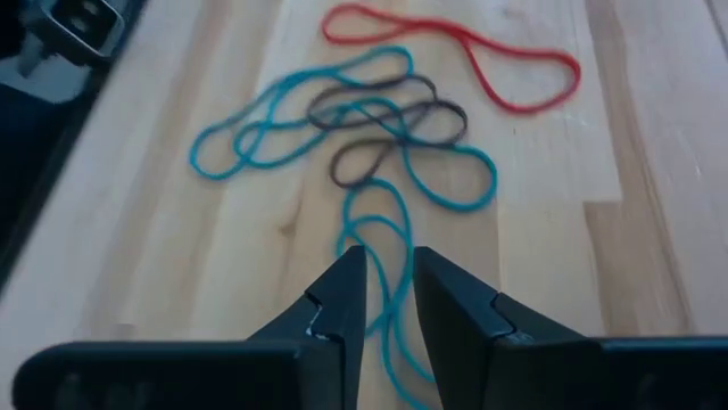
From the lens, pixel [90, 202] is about 22 centimeters away.
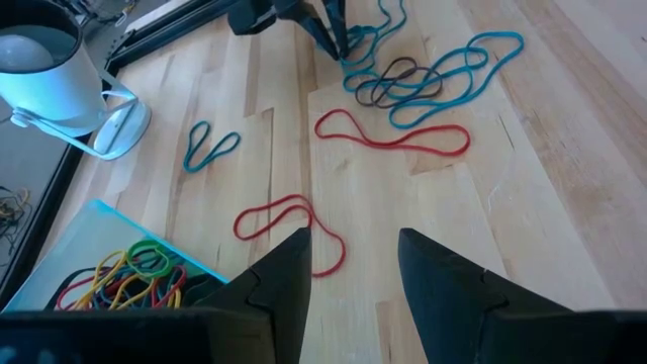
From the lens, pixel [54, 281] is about 31 centimeters away.
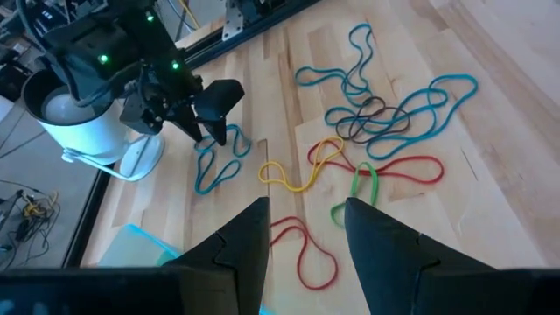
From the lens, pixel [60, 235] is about 219 centimeters away.
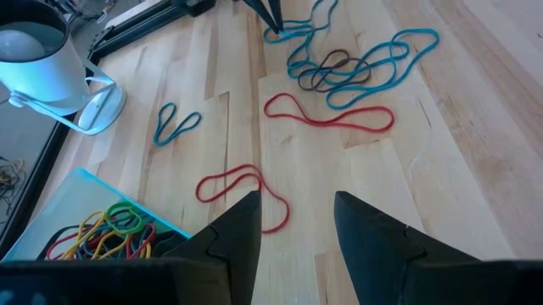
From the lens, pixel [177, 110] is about 41 centimeters away.
